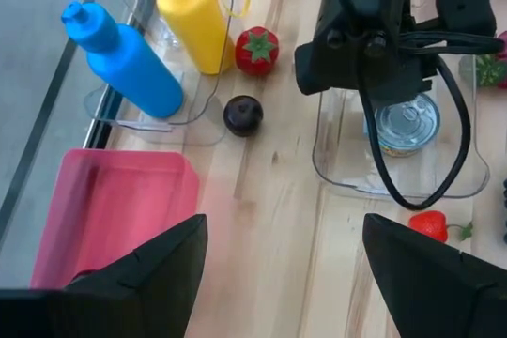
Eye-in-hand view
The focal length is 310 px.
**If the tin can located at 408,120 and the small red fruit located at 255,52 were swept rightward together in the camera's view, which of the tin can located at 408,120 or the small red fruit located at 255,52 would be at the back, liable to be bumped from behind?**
the small red fruit

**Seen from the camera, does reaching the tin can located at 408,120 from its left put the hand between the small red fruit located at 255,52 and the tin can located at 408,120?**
yes

